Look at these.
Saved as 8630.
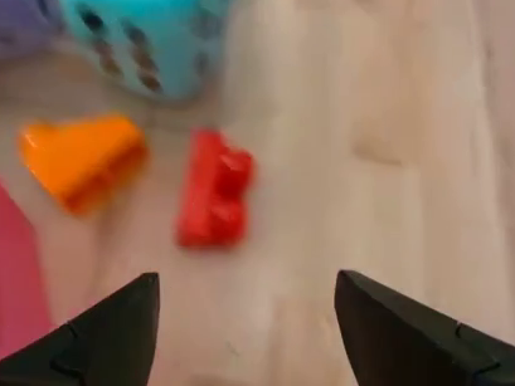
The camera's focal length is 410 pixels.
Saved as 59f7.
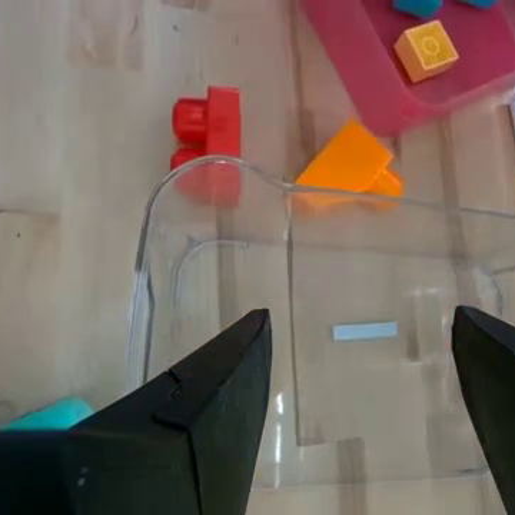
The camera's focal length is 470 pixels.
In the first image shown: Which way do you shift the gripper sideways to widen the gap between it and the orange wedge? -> Right
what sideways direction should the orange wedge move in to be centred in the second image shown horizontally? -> Left
